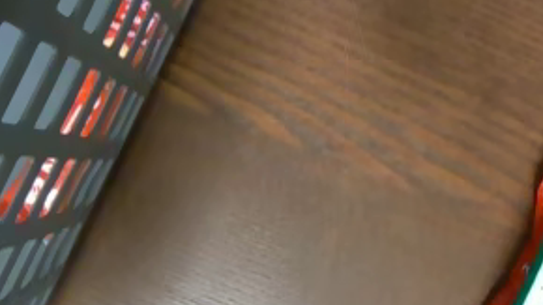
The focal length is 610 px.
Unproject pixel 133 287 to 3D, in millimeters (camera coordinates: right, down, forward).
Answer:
(-80, 80, 374)

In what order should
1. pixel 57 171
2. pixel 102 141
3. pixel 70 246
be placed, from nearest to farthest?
1. pixel 57 171
2. pixel 102 141
3. pixel 70 246

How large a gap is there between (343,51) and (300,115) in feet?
0.156

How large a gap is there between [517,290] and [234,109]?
198 millimetres

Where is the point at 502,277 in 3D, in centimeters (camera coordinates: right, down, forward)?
(14.1, 7.7, 35.6)

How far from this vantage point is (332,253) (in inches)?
14.39

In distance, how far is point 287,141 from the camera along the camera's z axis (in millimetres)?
372

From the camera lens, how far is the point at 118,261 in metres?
0.376

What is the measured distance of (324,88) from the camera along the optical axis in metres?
0.372

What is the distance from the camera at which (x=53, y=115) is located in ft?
0.724

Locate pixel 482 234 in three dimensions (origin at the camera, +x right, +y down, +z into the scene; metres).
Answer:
(0.129, 0.050, 0.359)

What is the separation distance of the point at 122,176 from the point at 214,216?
0.060 meters

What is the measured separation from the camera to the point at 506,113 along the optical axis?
0.362 m

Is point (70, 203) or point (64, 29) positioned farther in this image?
point (70, 203)

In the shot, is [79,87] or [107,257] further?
[107,257]

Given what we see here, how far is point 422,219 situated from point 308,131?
0.088 meters

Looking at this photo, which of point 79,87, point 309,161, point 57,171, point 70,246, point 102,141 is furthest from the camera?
point 309,161

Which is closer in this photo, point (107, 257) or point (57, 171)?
point (57, 171)

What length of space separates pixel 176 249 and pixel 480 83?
211 millimetres

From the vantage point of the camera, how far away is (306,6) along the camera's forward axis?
376 mm

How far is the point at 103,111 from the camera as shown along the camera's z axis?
0.891 ft

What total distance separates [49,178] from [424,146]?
0.701 feet

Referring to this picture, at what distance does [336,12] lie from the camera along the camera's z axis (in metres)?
0.375
